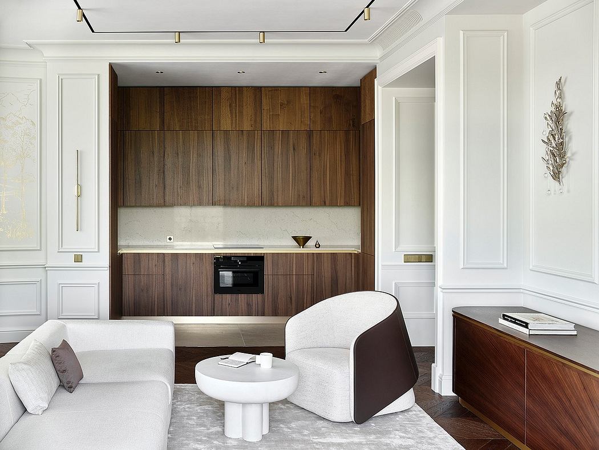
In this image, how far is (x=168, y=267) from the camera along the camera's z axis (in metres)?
5.99

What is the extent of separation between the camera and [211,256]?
19.8 feet

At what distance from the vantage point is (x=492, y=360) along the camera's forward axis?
124 inches

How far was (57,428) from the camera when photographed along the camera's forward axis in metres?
2.14

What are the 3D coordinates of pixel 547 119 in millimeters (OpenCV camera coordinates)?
(1613, -685, 3471)

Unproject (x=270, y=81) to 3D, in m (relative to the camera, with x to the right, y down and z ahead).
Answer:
(-0.32, -1.59, 5.93)

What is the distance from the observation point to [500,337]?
10.1 ft

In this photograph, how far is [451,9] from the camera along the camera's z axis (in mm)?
3688

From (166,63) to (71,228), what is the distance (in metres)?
1.82

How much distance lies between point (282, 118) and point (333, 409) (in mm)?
3823

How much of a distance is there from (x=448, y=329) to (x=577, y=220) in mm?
1162

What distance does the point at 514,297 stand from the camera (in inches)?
150

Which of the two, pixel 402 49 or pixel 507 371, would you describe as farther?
pixel 402 49

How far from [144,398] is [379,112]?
361 centimetres

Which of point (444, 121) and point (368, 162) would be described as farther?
point (368, 162)

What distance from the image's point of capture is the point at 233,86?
615cm

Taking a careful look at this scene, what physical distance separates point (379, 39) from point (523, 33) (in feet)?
4.74

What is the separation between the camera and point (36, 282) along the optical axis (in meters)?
5.34

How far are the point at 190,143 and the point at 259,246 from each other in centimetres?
146

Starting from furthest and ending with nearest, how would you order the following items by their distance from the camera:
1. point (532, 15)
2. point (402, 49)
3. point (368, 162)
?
point (368, 162), point (402, 49), point (532, 15)

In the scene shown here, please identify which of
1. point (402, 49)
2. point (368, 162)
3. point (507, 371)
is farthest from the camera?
point (368, 162)

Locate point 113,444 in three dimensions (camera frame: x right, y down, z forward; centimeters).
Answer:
(-70, 83, 202)

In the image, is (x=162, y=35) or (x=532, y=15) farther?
(x=162, y=35)
